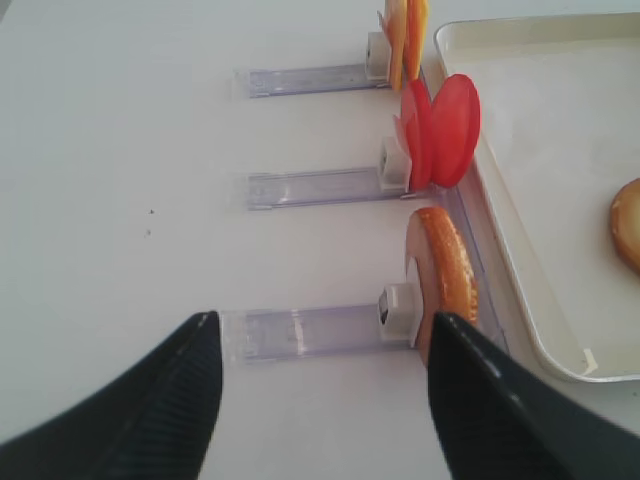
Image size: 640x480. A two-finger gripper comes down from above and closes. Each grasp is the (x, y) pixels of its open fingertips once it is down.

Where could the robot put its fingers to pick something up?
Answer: [[387, 120], [488, 136]]

